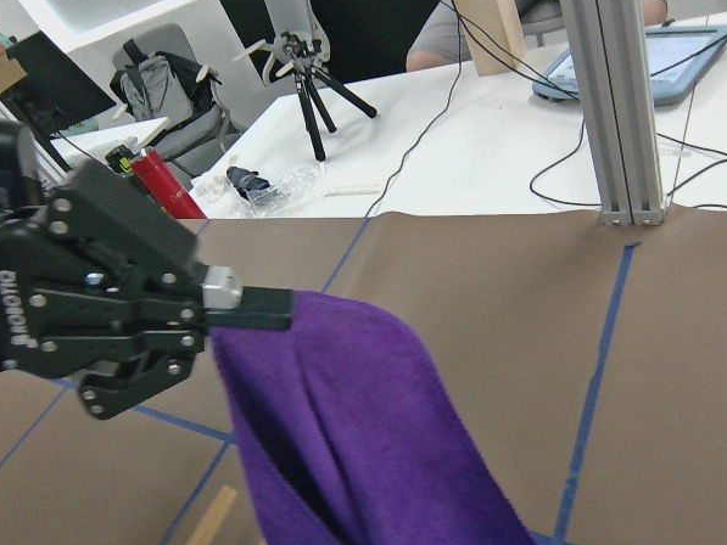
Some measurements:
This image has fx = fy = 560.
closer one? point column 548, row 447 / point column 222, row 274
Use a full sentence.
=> For point column 548, row 447 versus point column 222, row 274, closer to the camera is point column 222, row 274.
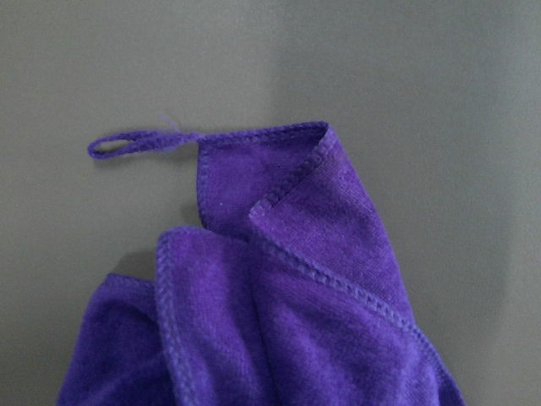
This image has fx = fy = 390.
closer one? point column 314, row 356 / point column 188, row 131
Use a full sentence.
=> For point column 314, row 356 versus point column 188, row 131, closer to the camera is point column 314, row 356.
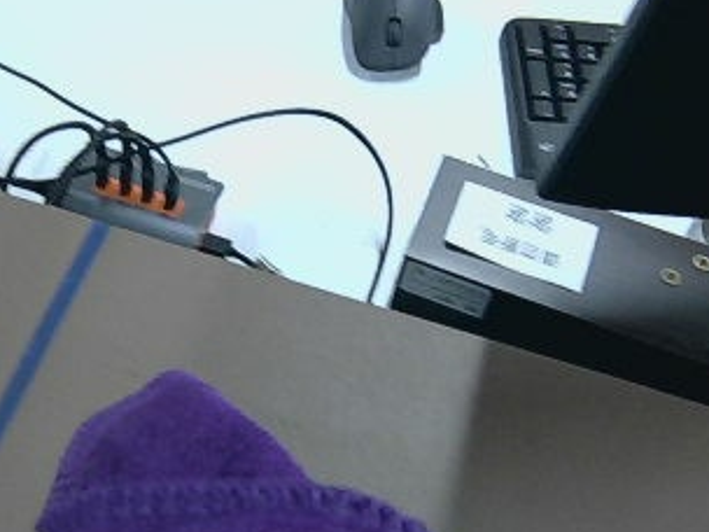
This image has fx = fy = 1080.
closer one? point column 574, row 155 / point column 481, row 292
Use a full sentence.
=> For point column 574, row 155 versus point column 481, row 292, closer to the camera is point column 574, row 155.
